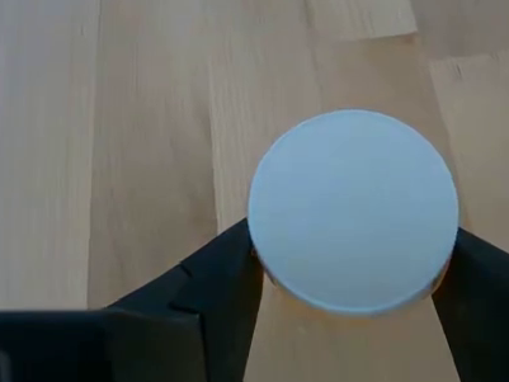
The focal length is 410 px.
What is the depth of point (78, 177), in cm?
15.6
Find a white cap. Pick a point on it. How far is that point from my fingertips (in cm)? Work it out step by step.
Where the fingertips would meet: at (350, 238), depth ≈ 11.0 cm
White cap: at (354, 199), depth ≈ 8.8 cm
Forward = object depth − fingertip depth = 8.8 − 11.0 = -2.2 cm
Right of the fingertips ≈ -0.1 cm
Down from the fingertips ≈ -1.2 cm
Total distance = √(forward² + right² + down²) = √((-2.2)² + (-0.1)² + (-1.2)²) = 2.5 cm
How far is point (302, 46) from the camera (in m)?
0.173
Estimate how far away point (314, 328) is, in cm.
13.7
